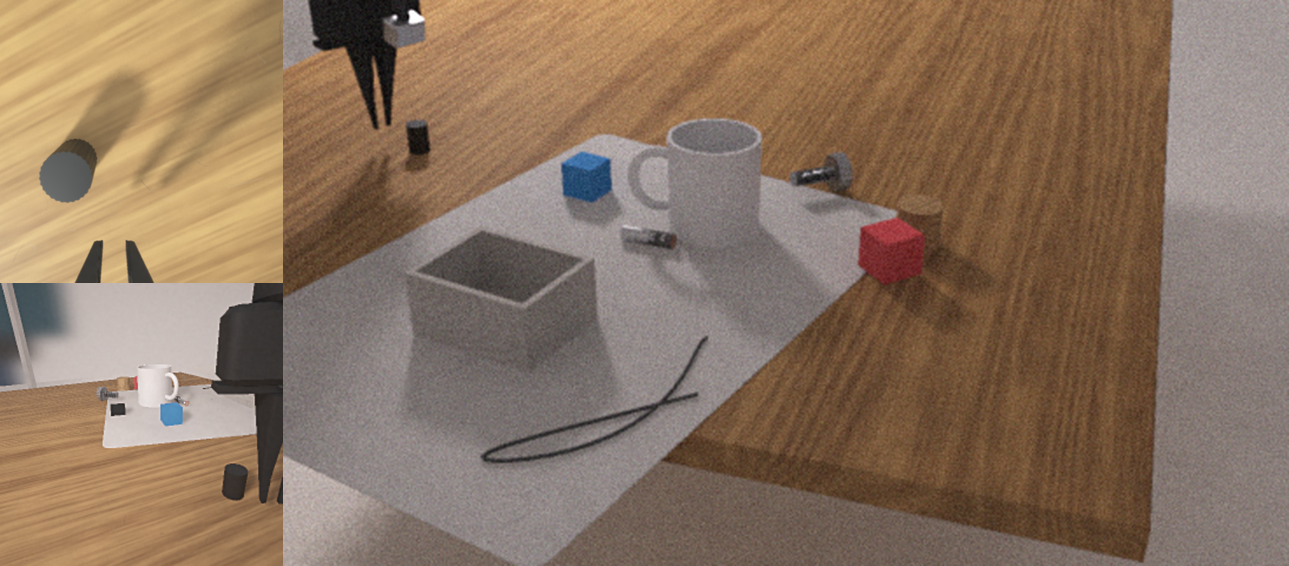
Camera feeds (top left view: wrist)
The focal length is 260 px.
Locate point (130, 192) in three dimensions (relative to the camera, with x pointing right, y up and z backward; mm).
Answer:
(-6, -27, -137)

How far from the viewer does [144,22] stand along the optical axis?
0.123 m

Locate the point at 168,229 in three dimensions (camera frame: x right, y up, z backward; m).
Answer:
(0.014, -0.049, -0.143)

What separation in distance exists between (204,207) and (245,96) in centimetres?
6.1

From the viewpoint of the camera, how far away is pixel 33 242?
0.449ft

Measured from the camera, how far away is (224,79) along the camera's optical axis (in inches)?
5.19

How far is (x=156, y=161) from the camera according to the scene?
0.136m

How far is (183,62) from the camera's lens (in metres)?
0.128

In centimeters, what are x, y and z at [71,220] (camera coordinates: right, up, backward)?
(-3.9, -4.4, -13.7)

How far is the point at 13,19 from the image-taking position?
0.379ft

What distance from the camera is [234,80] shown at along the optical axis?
132 mm

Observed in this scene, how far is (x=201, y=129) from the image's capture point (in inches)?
5.32

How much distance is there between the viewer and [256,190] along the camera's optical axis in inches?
5.68
